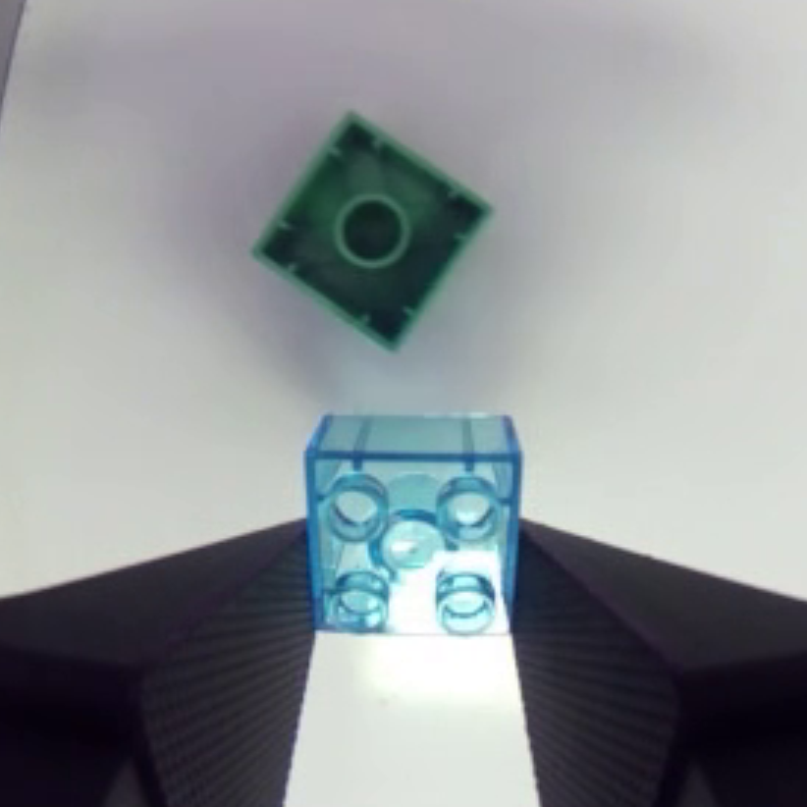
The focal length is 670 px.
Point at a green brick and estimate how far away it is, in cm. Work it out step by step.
Position in the image: (372, 228)
Opposite edges: (298, 180), (441, 278)
Size in pixels = sqrt((441 - 298)**2 + (278 - 180)**2) = 173 px
Actual size ~ 3.2 cm
Depth = focal length * actual size / size in pixels = 670 * 3.2 / 173 = 12.4 cm
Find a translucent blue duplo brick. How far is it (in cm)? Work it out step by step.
Position in the image: (410, 475)
Opposite edges: (310, 525), (516, 525)
Size in pixels = 516 - 310 = 206 px
Actual size ~ 3.0 cm
Depth = focal length * actual size / size in pixels = 670 * 3.0 / 206 = 9.8 cm
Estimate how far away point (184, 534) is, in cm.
14.8
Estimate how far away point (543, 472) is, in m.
0.146
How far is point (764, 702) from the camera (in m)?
0.038
